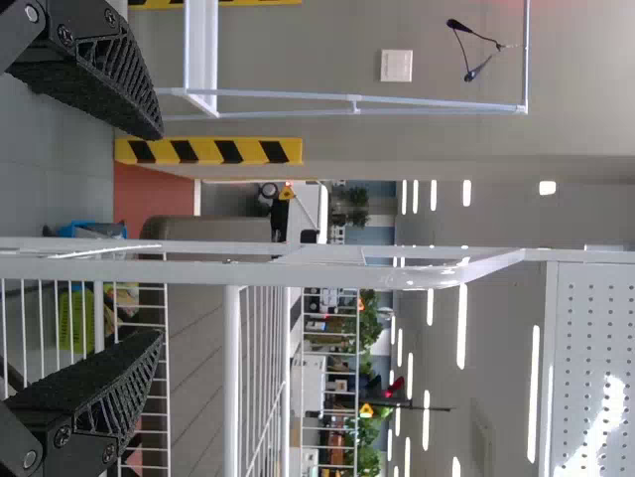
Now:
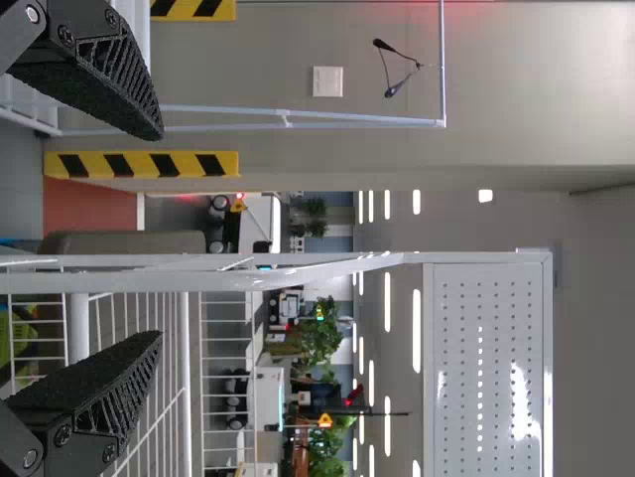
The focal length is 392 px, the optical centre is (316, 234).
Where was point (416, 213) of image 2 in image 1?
[465, 205]
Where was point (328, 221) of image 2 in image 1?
[370, 211]
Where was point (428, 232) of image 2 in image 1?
[475, 224]
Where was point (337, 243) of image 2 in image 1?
[377, 233]
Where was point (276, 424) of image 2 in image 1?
[317, 411]
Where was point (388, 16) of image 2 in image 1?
out of view
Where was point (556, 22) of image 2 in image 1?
out of view
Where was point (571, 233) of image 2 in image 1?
out of view
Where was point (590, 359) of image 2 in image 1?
out of view
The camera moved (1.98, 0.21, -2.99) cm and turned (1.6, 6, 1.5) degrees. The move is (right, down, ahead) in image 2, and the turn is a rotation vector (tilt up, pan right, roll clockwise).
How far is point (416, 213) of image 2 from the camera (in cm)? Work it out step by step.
Same point in image 1: (465, 205)
Lens distortion: small
Corrected for the turn = (465, 205) rotated by (-1.6, -6, -1.5) degrees = (419, 214)
Parallax in x = 419 - 416 = 3 px, too small to triangulate
Depth: about 599.8 cm
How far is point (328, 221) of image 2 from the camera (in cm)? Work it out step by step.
Same point in image 1: (370, 211)
Lens distortion: small
Corrected for the turn = (370, 211) rotated by (-1.6, -6, -1.5) degrees = (328, 221)
Parallax in x = 328 - 328 = 0 px, too small to triangulate
Depth: about 1345.6 cm
